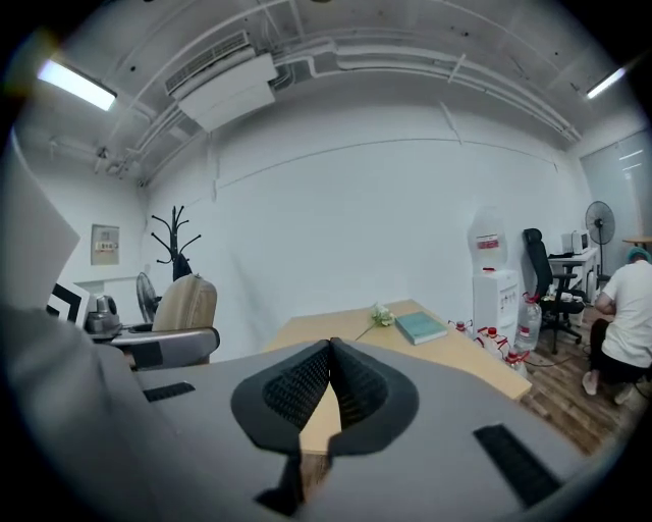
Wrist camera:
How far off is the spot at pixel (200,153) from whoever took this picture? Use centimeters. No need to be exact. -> Looks like 154 centimeters.
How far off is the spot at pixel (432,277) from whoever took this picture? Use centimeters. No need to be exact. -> Looks like 118 centimeters.
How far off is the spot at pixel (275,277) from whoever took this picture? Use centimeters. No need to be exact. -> Looks like 140 centimeters.
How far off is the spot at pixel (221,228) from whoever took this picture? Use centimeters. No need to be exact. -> Looks like 149 centimeters.
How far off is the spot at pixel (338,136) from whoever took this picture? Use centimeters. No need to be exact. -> Looks like 126 centimeters.
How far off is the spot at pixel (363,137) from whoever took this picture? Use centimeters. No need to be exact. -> Looks like 123 centimeters.
